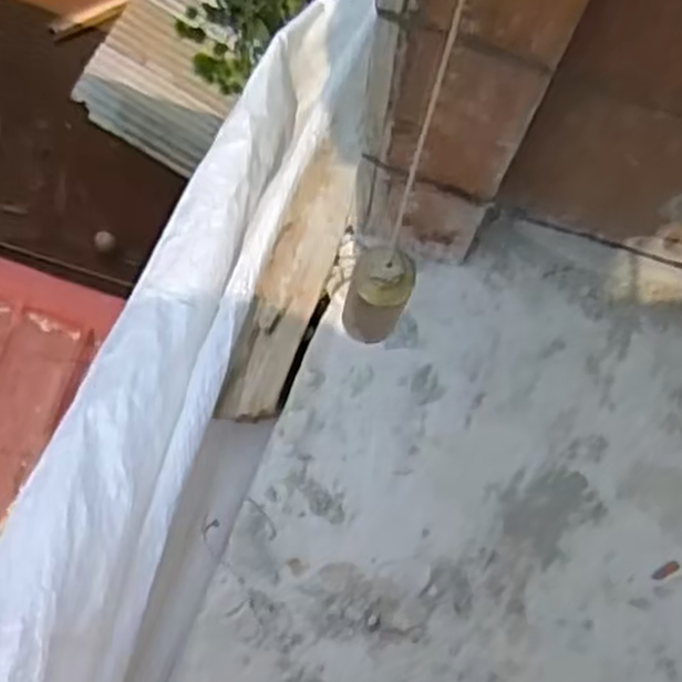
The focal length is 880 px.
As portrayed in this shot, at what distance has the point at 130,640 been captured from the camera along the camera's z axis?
17.35 inches

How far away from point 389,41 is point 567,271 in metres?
0.210

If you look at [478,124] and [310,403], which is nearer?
[478,124]

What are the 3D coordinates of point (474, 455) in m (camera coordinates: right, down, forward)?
(0.073, 0.063, 0.480)

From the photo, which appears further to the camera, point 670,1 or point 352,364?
point 352,364

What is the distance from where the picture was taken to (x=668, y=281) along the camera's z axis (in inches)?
20.15

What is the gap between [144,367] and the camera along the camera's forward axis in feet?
1.621

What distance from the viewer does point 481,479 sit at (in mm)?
477

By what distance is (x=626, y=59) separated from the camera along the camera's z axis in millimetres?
370

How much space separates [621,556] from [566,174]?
20.2 cm

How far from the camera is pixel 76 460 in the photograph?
45.6cm

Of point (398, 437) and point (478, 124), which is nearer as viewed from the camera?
point (478, 124)

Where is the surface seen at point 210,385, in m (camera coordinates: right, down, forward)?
(-0.074, 0.026, 0.493)

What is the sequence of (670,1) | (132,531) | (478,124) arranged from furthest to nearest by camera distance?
(132,531), (478,124), (670,1)

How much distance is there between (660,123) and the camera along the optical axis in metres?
0.398

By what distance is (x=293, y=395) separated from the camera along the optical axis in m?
0.495

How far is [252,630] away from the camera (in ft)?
1.486

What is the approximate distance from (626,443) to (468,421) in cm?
8.6

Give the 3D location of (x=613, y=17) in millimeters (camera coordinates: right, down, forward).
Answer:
(103, -121, 351)

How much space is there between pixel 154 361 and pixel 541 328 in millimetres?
220

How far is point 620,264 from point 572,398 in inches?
3.26

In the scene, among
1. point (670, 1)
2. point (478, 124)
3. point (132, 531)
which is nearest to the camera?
point (670, 1)
